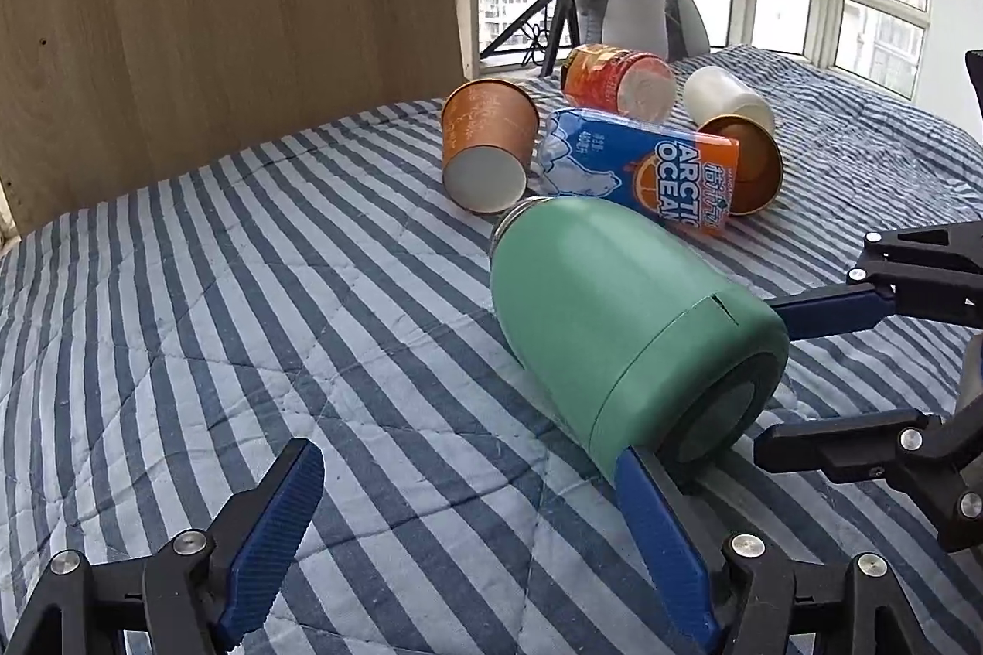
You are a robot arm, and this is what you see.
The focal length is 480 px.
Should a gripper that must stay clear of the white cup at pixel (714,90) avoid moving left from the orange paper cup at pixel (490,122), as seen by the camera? no
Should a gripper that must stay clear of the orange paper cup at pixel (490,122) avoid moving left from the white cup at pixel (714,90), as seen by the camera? yes
